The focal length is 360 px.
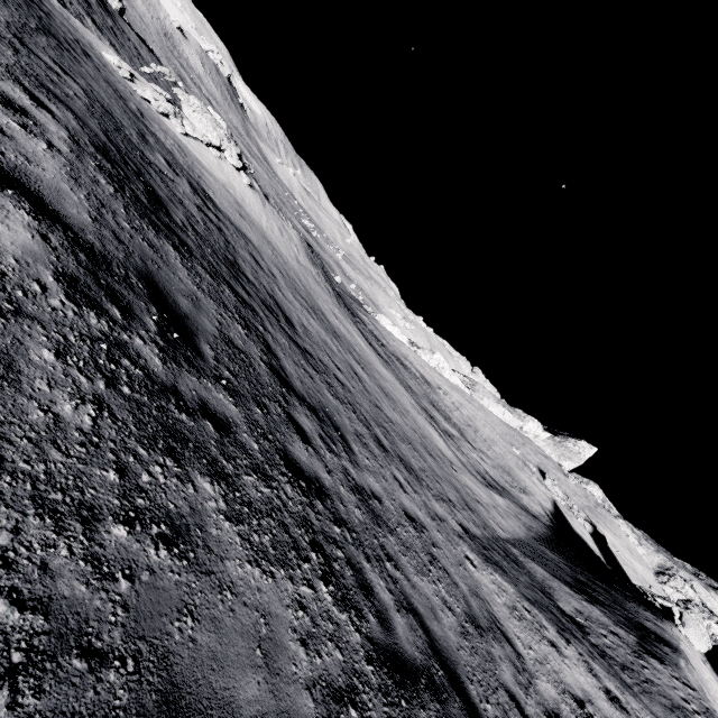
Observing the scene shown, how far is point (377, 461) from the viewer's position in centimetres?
824

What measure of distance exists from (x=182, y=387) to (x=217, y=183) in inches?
537

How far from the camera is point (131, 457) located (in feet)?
7.82

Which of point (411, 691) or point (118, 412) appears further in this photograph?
point (411, 691)

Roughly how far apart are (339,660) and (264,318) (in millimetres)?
6175

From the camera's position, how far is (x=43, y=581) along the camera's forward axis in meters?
1.56

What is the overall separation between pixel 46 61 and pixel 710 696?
30.0m

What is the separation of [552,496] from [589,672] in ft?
84.3

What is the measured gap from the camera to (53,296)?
2.68 meters

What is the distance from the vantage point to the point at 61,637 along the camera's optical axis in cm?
149

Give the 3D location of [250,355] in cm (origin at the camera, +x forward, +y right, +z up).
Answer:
(564, -170, 6)

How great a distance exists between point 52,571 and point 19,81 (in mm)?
6686

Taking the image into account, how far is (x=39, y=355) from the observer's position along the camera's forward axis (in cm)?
226

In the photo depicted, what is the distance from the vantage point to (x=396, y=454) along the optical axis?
1020 centimetres

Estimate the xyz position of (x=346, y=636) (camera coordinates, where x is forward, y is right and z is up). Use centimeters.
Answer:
(321, -12, -248)

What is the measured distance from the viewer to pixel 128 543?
1.99 meters

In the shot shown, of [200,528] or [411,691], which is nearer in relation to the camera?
[200,528]

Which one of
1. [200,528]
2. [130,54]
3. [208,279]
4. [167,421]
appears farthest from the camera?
[130,54]

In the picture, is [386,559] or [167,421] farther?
[386,559]

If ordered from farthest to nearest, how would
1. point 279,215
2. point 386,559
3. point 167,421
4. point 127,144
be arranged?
point 279,215, point 127,144, point 386,559, point 167,421

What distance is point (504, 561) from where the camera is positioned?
1140 cm

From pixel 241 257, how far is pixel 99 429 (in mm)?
8547

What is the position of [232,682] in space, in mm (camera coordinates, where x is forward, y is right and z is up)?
(2018, -709, -1819)
